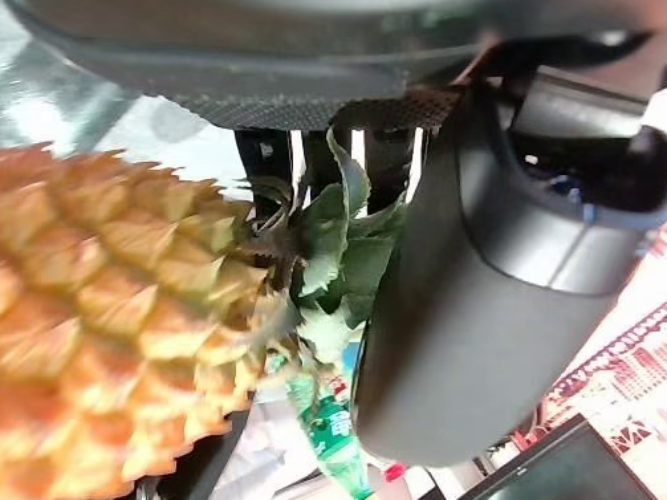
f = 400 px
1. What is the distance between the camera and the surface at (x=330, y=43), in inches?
Around 1.9 inches.
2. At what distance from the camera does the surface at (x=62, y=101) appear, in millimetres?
Around 233 millimetres.
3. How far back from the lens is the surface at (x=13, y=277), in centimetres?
Around 8.6 centimetres.
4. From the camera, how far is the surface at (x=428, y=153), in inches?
Around 2.5 inches.
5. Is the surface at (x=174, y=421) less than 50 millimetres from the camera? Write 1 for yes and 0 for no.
0
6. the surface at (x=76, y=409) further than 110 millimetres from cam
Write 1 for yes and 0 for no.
0
